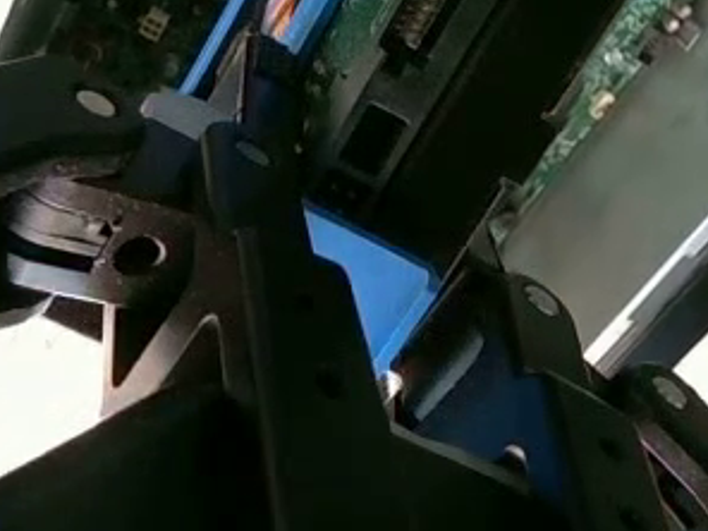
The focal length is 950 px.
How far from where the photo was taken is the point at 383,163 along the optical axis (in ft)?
0.430

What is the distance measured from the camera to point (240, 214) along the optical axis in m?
0.103

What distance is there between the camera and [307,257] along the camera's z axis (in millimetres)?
101

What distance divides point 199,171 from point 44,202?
19 mm

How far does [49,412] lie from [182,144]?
51.3 cm

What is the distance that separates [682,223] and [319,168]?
27.5 centimetres

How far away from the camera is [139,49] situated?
0.437 metres

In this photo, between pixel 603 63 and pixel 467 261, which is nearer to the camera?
pixel 467 261

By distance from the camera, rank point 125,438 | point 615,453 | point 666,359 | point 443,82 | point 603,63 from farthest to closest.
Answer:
point 603,63 > point 666,359 > point 443,82 > point 615,453 > point 125,438

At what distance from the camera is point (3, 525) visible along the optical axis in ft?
0.217

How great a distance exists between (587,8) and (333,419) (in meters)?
0.072

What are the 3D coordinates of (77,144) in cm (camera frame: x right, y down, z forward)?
(-3.0, -1.3, 10.0)

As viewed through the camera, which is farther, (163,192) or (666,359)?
(666,359)

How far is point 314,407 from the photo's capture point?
0.270 feet

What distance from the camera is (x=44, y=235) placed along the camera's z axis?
0.105 metres

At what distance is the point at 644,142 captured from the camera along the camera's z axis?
0.429 meters

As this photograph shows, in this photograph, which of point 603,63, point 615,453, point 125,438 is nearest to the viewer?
point 125,438

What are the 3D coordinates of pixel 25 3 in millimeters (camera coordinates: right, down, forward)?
(-112, -89, 310)

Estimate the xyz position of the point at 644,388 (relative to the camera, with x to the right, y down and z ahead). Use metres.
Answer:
(0.037, 0.016, 0.127)

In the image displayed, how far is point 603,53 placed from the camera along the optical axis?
0.448 meters

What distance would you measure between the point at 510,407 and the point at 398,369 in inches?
1.02

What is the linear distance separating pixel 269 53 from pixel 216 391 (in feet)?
0.257

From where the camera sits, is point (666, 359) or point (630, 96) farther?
point (630, 96)
